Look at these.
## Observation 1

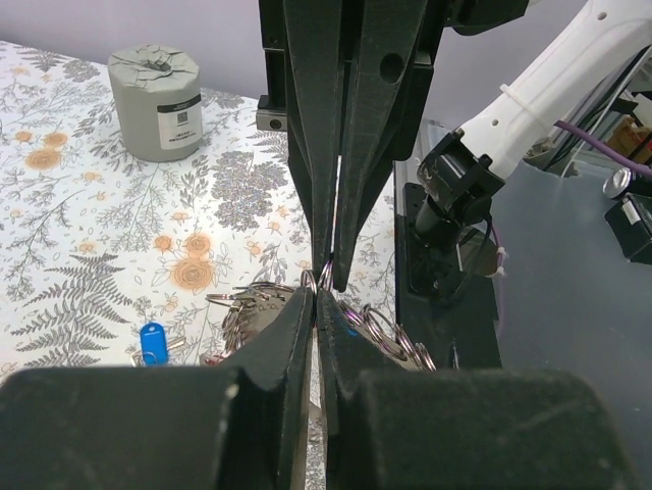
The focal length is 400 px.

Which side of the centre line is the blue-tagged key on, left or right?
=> Left
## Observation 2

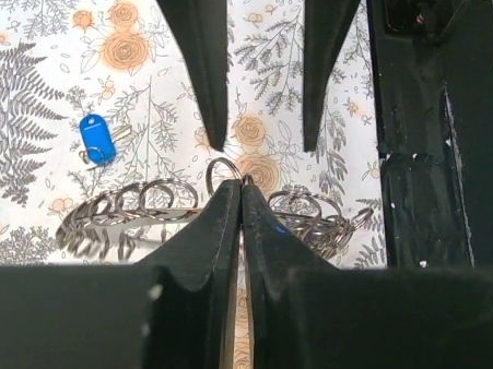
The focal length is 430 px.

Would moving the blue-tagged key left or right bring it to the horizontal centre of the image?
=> Right
